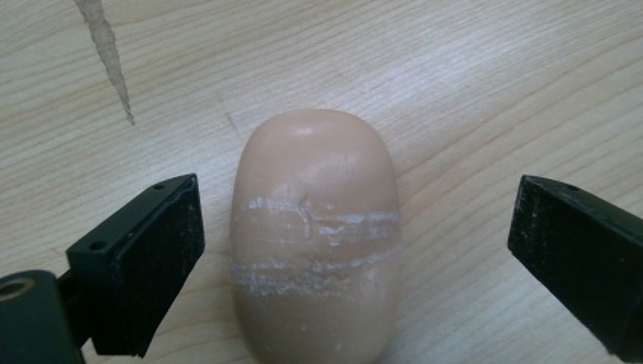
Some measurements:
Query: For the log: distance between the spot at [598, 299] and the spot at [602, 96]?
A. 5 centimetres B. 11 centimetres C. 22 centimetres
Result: B. 11 centimetres
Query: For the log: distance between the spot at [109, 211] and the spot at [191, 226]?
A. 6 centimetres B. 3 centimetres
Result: A. 6 centimetres
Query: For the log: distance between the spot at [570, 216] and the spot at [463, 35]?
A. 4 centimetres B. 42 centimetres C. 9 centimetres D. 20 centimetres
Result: C. 9 centimetres
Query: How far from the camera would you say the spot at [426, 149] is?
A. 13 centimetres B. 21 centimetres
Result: A. 13 centimetres
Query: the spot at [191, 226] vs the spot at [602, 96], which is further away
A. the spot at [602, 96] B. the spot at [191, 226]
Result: A. the spot at [602, 96]
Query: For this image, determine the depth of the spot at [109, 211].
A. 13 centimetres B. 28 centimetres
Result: A. 13 centimetres
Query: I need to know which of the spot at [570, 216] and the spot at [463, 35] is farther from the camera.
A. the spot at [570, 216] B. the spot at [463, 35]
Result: B. the spot at [463, 35]
